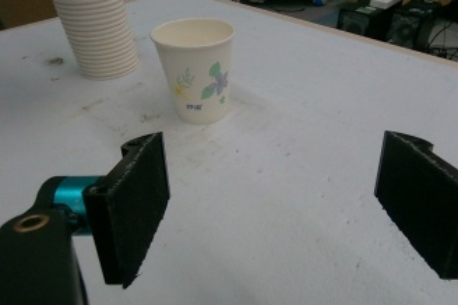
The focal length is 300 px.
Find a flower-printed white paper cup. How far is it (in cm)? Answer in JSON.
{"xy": [197, 67], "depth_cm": 25.3}
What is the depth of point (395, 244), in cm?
20.0
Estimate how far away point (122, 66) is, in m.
0.369
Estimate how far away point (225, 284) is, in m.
0.181
